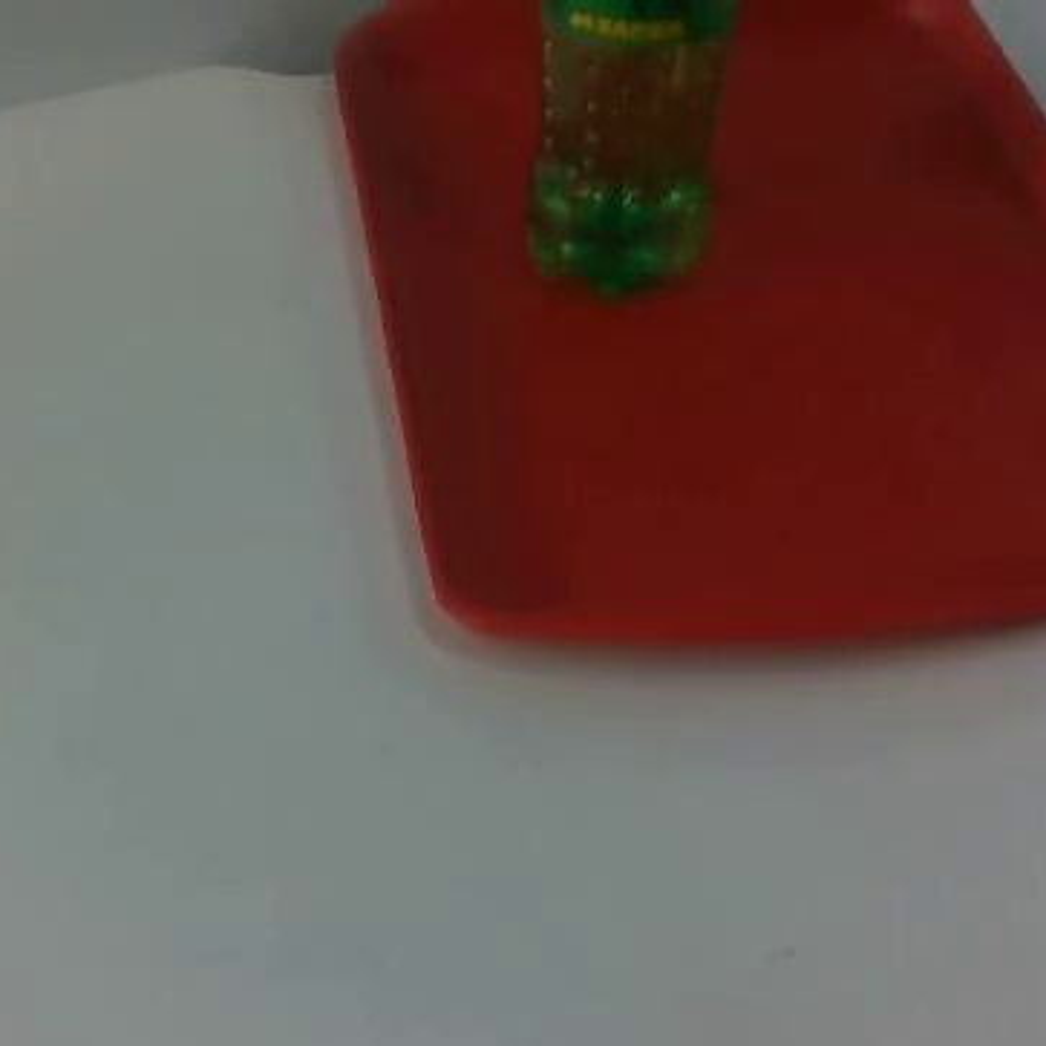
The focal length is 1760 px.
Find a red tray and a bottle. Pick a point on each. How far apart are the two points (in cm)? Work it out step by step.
Red tray: pixel (903, 416), depth ~ 57.5 cm
Bottle: pixel (632, 64), depth ~ 55.6 cm
Offset in the image plane ~ 14.0 cm
Depth offset = 57.5 - 55.6 = 1.9 cm
Straight-line distance = sqrt(offset in the image plane**2 + depth offset**2) = sqrt(14.0**2 + 1.9**2) = 14.1 cm
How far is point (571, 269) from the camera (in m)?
0.62
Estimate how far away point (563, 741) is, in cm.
50.2
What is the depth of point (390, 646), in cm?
52.9
